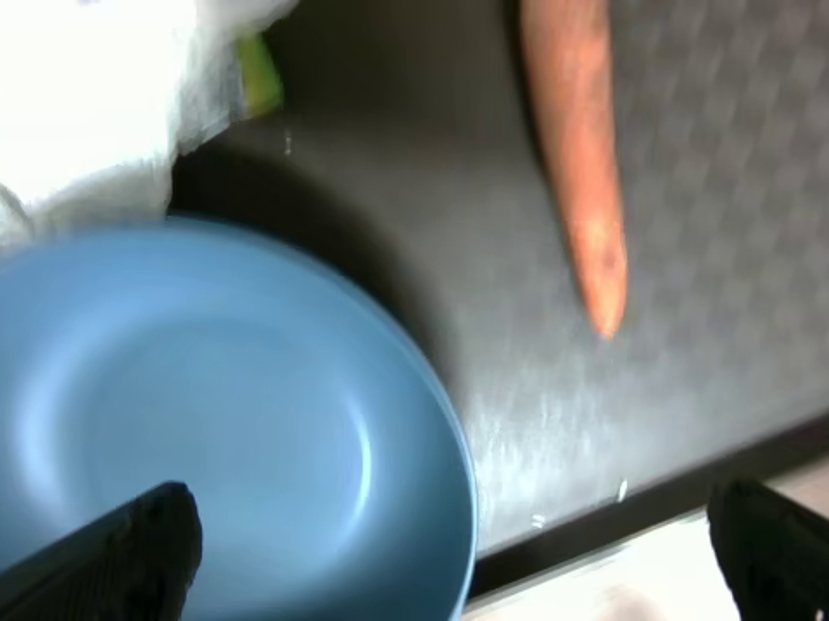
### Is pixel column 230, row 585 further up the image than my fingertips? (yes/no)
no

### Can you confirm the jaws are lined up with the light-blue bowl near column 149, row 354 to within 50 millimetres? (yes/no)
no

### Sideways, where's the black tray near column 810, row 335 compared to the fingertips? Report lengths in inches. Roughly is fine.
right: 6 inches

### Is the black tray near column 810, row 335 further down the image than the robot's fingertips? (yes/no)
no

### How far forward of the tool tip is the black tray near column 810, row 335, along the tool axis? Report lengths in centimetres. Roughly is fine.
~13 centimetres

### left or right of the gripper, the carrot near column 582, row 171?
right

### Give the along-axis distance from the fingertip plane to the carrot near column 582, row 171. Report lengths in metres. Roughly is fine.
~0.12 metres

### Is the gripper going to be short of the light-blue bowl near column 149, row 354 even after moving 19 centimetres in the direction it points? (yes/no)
no

